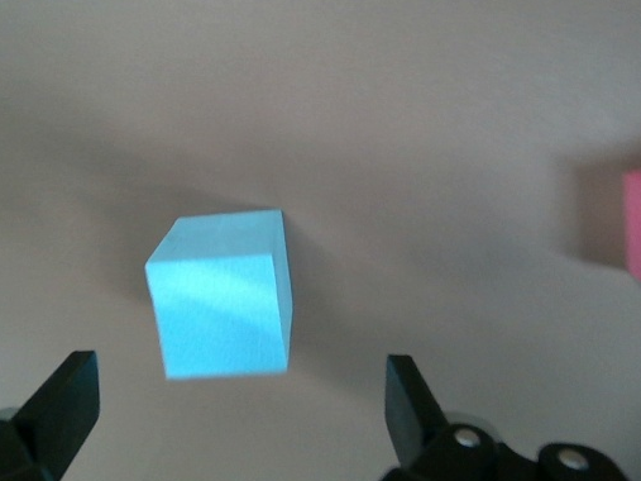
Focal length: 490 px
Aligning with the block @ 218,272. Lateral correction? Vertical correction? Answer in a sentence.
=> Before approaching the block @ 218,272, the arm must first move 1.5 cm left and 1.6 cm up.
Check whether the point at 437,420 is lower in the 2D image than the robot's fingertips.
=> Yes.
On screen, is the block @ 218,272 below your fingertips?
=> No.
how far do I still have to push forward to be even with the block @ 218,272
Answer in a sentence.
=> The remaining forward travel before the fingers are even with the block @ 218,272 is 5.3 cm.
